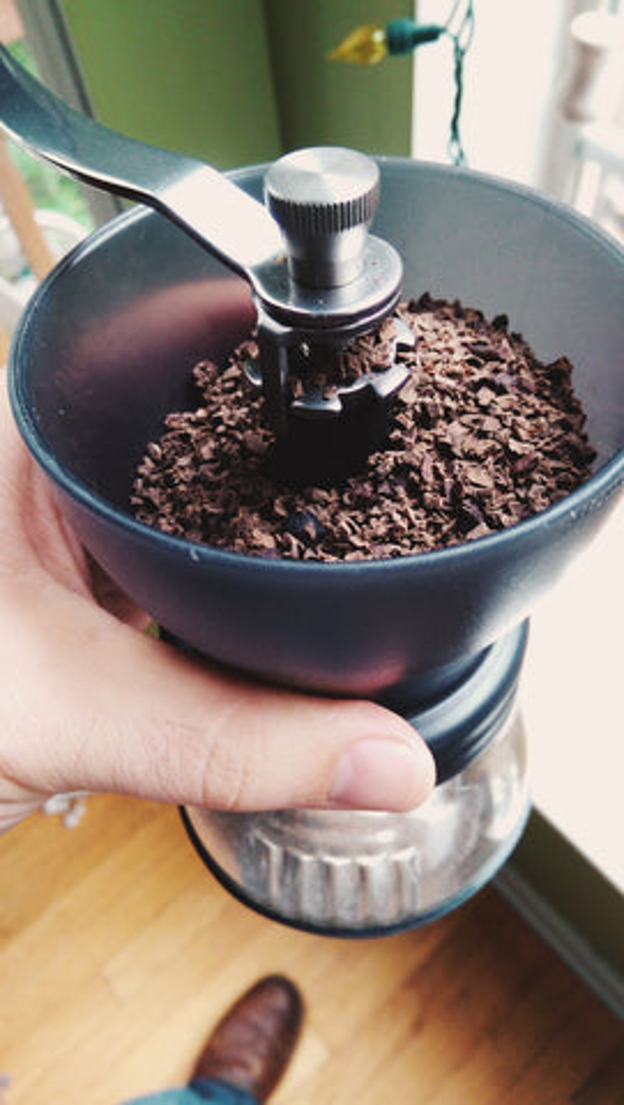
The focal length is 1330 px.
To pick up the metal adjustment knob, how wide is it across in centimetres? A rough figure will do. Leave out the unit.
2
I want to know how far the metal adjustment knob is from the camera. In centimetres, please. A rough figure will do. Leave out the unit.
23
